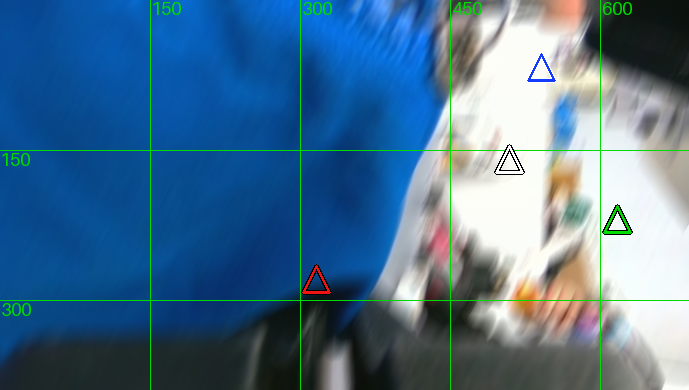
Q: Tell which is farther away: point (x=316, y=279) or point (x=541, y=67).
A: point (x=541, y=67)
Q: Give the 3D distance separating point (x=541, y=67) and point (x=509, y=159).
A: 0.78 meters
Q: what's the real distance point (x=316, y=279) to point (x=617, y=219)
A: 2.78 meters
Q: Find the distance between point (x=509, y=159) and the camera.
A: 2.43 meters
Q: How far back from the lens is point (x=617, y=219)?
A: 2.38 meters
